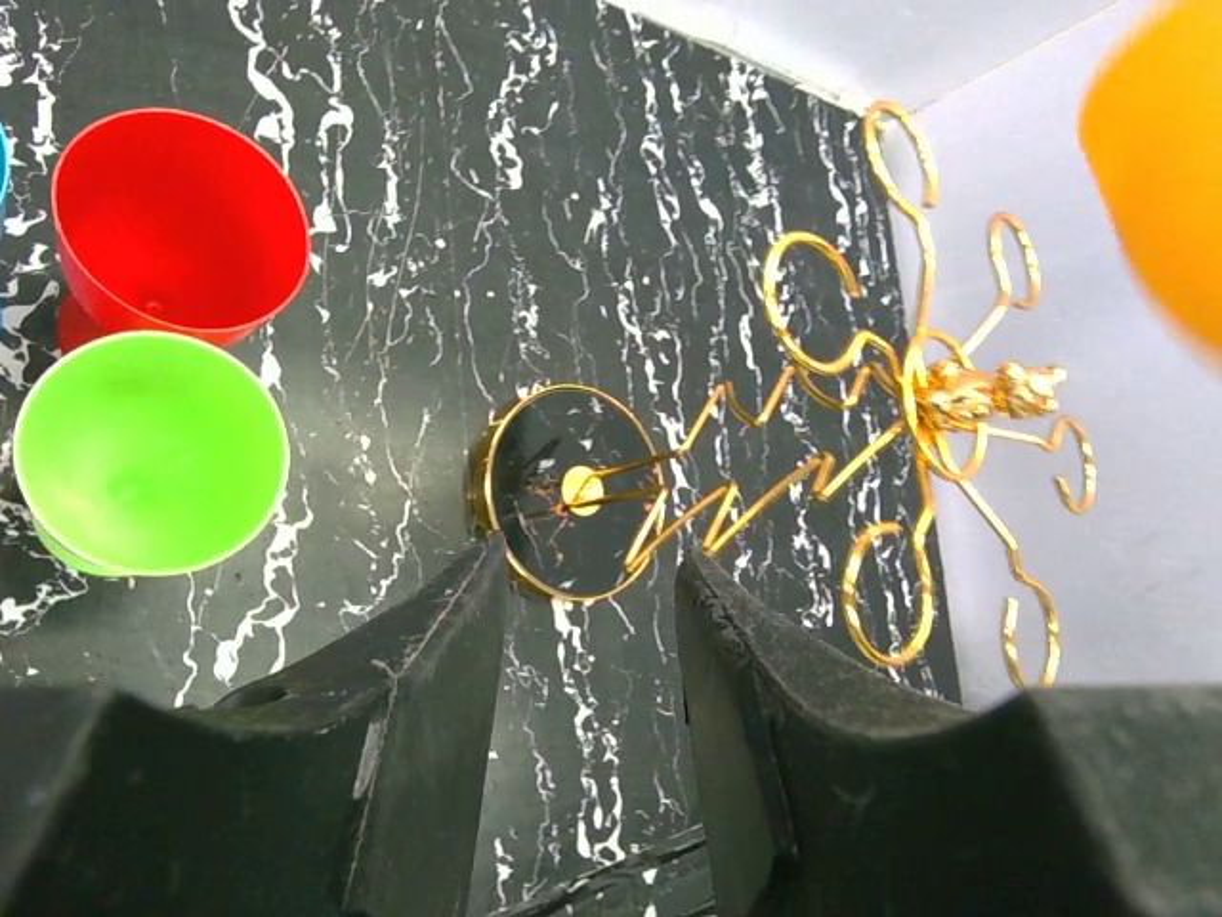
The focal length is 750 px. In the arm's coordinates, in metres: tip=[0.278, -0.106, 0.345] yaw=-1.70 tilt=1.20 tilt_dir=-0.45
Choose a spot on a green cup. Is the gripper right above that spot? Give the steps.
Green cup: at (149, 444)
Spot straight below the gripper: (217, 596)
Offset right in the image ≈ -0.050 m
Offset up in the image ≈ 0.062 m
Image right, in the arm's axes = (cos(yaw), sin(yaw)) = (cos(-1.70), sin(-1.70)) = (-0.129, -0.992)
Image up, in the arm's axes = (-sin(yaw), cos(yaw)) = (0.992, -0.129)
Move = offset right * image right + offset up * image up = -0.050 * (-0.129, -0.992) + 0.062 * (0.992, -0.129) = (0.068, 0.042) m
Goal = tip + move = (0.278, -0.106) + (0.068, 0.042) = (0.346, -0.064) m
Length of the move = sqrt(0.068^2 + 0.042^2) = 0.080 m
Lined up (within 0.02 m)? 0.080 >= 0.02, so no
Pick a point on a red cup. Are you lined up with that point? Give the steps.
Red cup: at (180, 220)
Spot straight below the gripper: (217, 596)
Offset right in the image ≈ -0.052 m
Offset up in the image ≈ 0.159 m
Image right, in the arm's axes = (cos(yaw), sin(yaw)) = (cos(-1.70), sin(-1.70)) = (-0.129, -0.992)
Image up, in the arm's axes = (-sin(yaw), cos(yaw)) = (0.992, -0.129)
Move = offset right * image right + offset up * image up = -0.052 * (-0.129, -0.992) + 0.159 * (0.992, -0.129) = (0.164, 0.031) m
Goal = tip + move = (0.278, -0.106) + (0.164, 0.031) = (0.442, -0.075) m
Length of the move = sqrt(0.164^2 + 0.031^2) = 0.167 m
Lined up (within 0.02 m)? 0.167 >= 0.02, so no
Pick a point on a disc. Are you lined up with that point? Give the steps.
Disc: at (562, 430)
Spot straight below the gripper: (217, 596)
Offset right in the image ≈ 0.208 m
Offset up in the image ≈ 0.121 m
Image right, in the arm's axes = (cos(yaw), sin(yaw)) = (cos(-1.70), sin(-1.70)) = (-0.129, -0.992)
Image up, in the arm's axes = (-sin(yaw), cos(yaw)) = (0.992, -0.129)
Move = offset right * image right + offset up * image up = 0.208 * (-0.129, -0.992) + 0.121 * (0.992, -0.129) = (0.093, -0.222) m
Goal = tip + move = (0.278, -0.106) + (0.093, -0.222) = (0.371, -0.328) m
Length of the move = sqrt(0.093^2 + (-0.222)^2) = 0.241 m
Lined up (within 0.02 m)? 0.241 >= 0.02, so no
